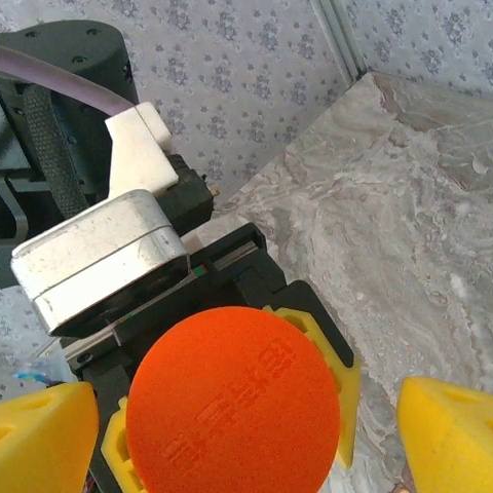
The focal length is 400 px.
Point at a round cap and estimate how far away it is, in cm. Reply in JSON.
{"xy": [233, 405], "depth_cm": 9.0}
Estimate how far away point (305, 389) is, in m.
0.09
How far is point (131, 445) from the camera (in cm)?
8.7
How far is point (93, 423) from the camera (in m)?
0.09
